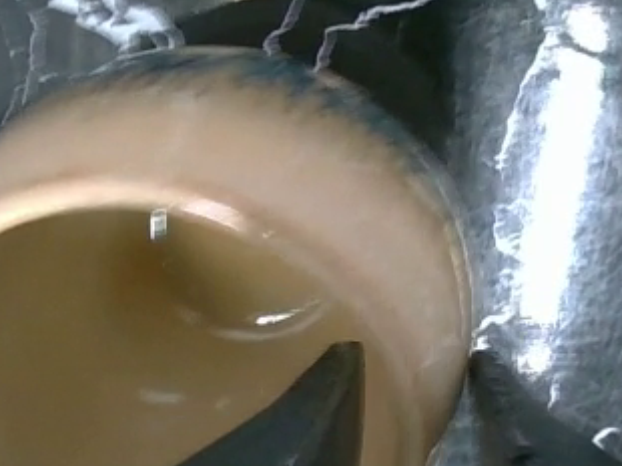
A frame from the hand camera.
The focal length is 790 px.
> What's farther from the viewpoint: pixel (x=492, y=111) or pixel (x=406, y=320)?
pixel (x=492, y=111)
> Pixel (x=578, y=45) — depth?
0.175m
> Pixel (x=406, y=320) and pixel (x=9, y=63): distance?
0.127m
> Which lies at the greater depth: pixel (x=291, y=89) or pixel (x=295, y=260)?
pixel (x=291, y=89)
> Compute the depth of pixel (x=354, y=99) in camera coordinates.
0.140m
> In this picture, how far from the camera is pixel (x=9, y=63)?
0.196m
